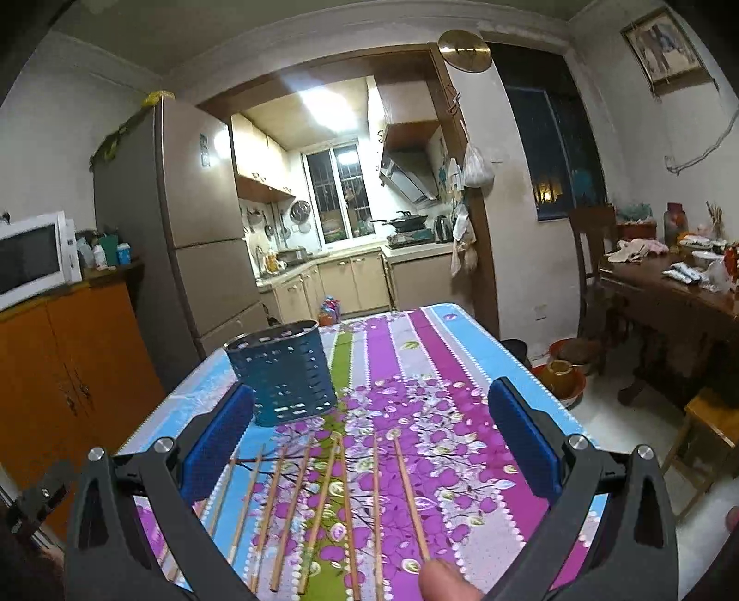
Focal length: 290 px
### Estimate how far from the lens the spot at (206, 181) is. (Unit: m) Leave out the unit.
1.05

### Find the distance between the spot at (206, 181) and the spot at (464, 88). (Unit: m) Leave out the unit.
1.51

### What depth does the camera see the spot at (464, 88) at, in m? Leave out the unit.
1.25

